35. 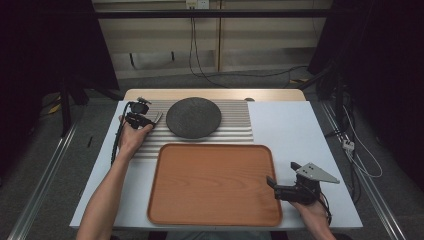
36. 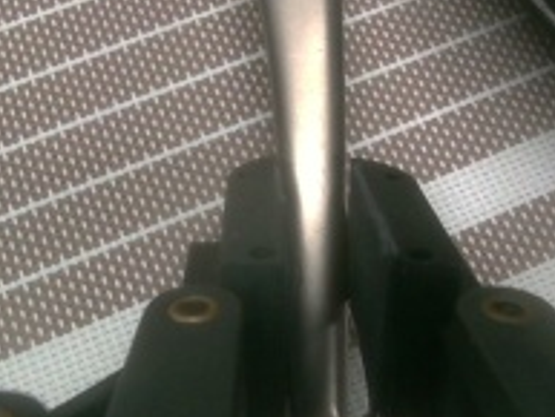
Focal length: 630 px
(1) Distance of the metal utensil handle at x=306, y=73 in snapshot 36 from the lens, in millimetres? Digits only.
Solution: 99
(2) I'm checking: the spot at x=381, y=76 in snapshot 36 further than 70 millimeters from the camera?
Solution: yes
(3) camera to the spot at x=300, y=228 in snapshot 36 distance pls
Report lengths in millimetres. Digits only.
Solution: 96
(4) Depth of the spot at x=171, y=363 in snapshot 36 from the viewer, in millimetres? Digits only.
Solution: 62
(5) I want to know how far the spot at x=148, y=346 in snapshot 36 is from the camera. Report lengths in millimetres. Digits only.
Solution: 64
